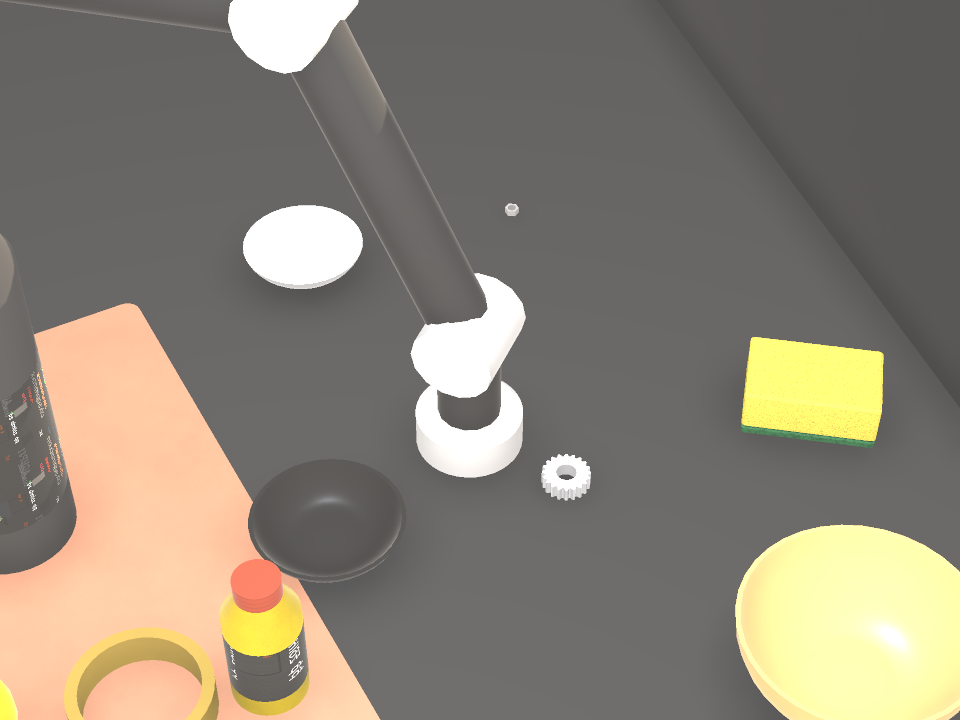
the sponge @ (813, 392) vs the bottle @ (264, 640), which is further away
Answer in JSON.
Answer:
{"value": "sponge"}
What's the z-distance of the bowl @ (303, 246) from the camera, in m? Answer in JSON.
Answer:
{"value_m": 1.43}
distance from camera to the gear @ (566, 485), in m? Answer in JSON.
Answer:
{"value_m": 1.25}
